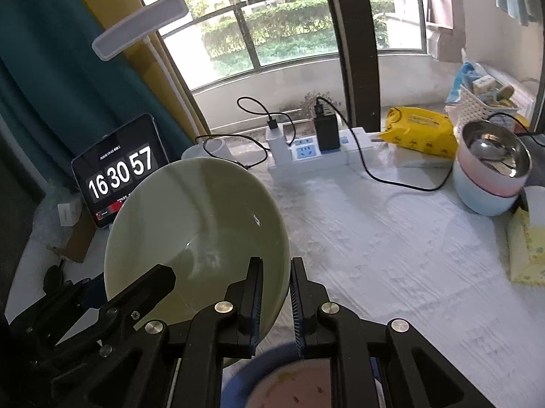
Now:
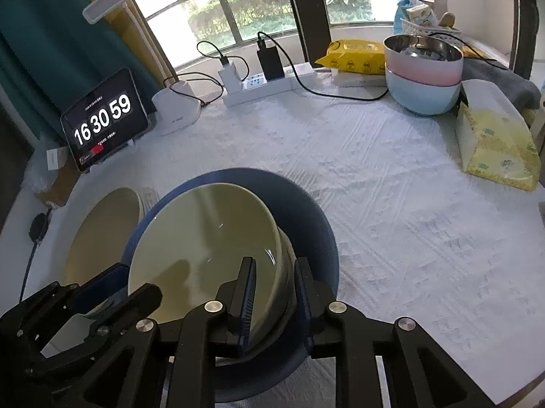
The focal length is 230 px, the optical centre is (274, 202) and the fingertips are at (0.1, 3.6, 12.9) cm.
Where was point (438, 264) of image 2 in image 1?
[481, 373]
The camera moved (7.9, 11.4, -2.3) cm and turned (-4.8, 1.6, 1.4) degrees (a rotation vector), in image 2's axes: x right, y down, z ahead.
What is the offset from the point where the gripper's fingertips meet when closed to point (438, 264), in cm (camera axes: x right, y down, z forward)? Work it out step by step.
Match in image 1: (481, 373)
Lens distortion: too large to triangulate
Depth ≈ 15.9 cm
Right of the camera ≈ 14.5 cm
Down from the camera ≈ 5.4 cm
Offset = (right, down, depth) - fingertips = (14.5, 5.4, 15.9) - (0.1, 3.6, 12.9) = (14.4, 1.8, 3.0) cm
Would closing now pinch that exact spot? no
